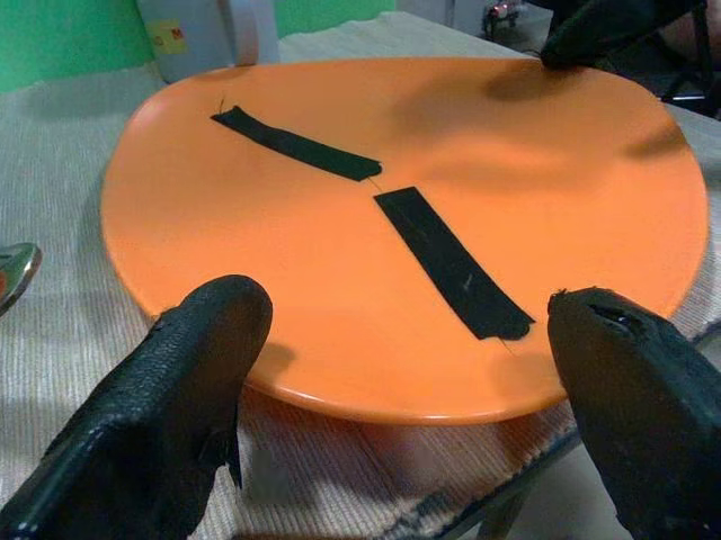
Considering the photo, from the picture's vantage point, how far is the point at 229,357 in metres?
0.081

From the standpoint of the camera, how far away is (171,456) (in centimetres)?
6.4

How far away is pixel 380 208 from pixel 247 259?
0.052 meters

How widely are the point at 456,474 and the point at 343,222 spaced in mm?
89

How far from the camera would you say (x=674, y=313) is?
0.123m

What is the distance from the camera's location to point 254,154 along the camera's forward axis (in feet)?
0.630

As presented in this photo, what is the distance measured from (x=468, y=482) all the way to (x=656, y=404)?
0.172 feet

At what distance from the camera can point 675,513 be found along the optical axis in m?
0.063

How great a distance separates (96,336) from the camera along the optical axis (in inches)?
5.76

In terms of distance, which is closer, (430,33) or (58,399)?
(58,399)

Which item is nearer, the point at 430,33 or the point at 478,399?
the point at 478,399

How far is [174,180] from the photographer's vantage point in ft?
0.567

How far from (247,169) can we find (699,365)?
0.161 meters

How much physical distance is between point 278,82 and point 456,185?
11.9 cm

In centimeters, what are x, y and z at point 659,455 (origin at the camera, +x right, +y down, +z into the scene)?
(4.2, 2.6, 6.5)

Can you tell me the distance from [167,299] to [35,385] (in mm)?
51

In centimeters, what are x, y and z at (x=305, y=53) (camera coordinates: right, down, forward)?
(-4.2, -15.5, 32.5)

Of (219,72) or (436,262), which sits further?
(219,72)

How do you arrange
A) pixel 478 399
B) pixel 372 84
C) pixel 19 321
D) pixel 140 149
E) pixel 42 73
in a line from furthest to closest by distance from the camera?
pixel 42 73, pixel 372 84, pixel 140 149, pixel 19 321, pixel 478 399

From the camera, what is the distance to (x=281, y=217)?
16.3 centimetres

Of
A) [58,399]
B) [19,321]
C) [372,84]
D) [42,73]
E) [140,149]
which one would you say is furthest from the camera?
[42,73]

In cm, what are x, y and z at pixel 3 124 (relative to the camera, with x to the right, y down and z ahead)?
(-21.5, -8.8, 27.2)

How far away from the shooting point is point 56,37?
0.280m
